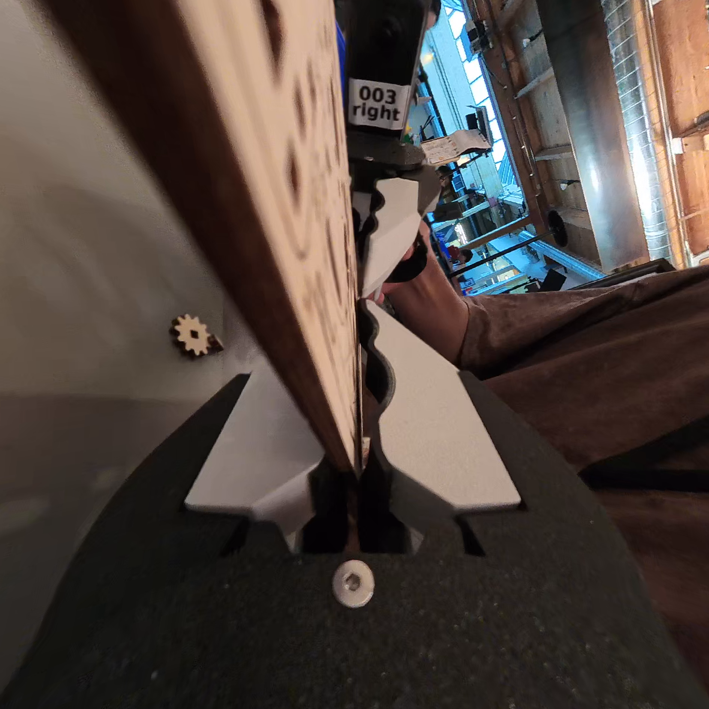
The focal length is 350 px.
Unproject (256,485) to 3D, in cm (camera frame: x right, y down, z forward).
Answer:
(-1.9, 2.5, 6.8)

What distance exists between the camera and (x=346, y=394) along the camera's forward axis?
0.250ft

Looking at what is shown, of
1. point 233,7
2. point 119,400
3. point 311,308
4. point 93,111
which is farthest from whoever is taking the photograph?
point 93,111

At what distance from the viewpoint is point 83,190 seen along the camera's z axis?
0.444ft

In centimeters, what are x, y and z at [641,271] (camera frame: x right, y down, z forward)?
(54.8, -15.9, 65.0)

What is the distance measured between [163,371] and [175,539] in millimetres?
96

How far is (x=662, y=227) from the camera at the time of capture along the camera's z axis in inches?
126.94

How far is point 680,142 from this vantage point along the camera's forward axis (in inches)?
120.00

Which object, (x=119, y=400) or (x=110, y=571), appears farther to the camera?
(x=119, y=400)

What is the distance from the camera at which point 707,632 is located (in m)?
0.202

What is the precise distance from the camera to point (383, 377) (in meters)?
0.100

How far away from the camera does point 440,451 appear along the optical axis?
7.5 centimetres

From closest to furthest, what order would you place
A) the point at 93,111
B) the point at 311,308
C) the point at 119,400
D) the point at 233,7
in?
the point at 233,7 < the point at 311,308 < the point at 119,400 < the point at 93,111

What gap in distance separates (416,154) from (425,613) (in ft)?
0.811

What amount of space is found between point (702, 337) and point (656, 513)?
17.0 centimetres

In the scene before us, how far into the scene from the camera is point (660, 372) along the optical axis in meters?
0.311

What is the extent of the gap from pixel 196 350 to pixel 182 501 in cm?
10.1

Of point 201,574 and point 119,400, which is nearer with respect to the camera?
point 201,574

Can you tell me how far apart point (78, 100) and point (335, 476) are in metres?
0.194

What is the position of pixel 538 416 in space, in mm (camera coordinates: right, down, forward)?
(186, 63, 350)

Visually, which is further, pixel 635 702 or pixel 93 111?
pixel 93 111

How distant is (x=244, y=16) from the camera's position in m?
0.030

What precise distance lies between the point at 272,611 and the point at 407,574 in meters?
0.019
